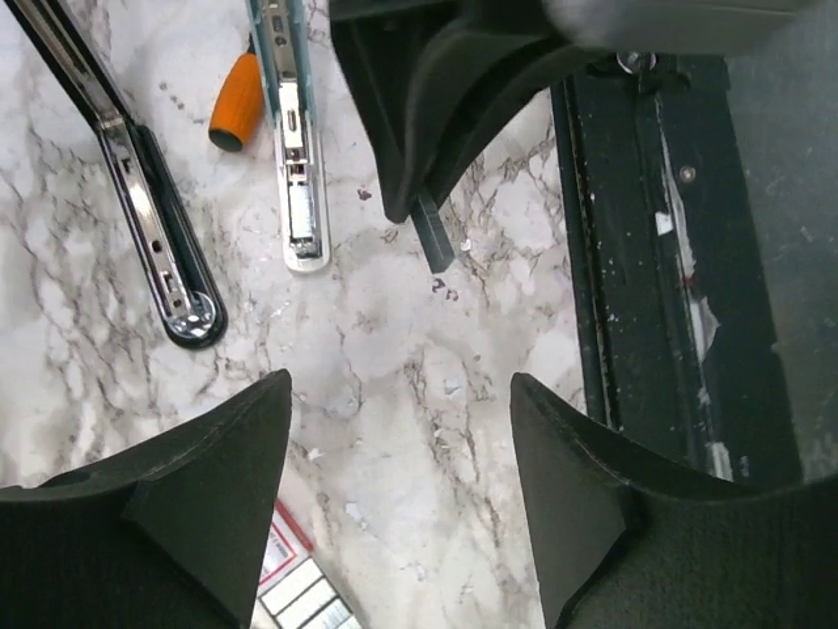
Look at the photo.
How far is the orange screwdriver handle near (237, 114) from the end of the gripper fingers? 25.2 cm.
